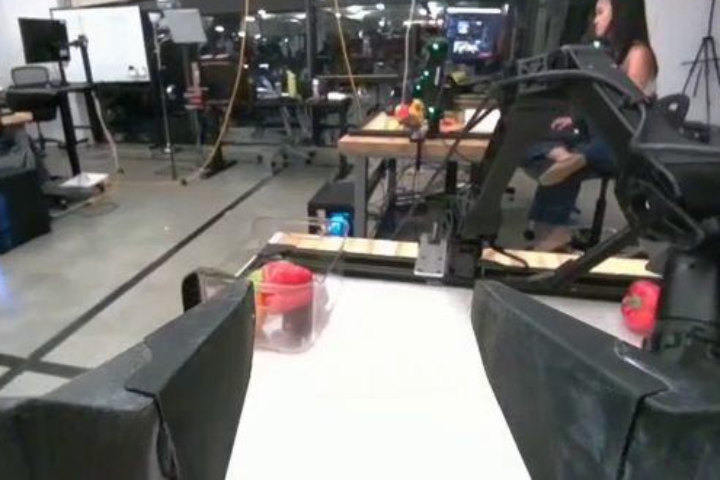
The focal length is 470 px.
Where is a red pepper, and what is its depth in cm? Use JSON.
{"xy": [640, 300], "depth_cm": 65.3}
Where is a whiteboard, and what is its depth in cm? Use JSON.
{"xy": [109, 26], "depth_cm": 435.6}
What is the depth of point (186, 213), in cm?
375.3
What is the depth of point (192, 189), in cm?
433.9
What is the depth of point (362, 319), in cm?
71.6
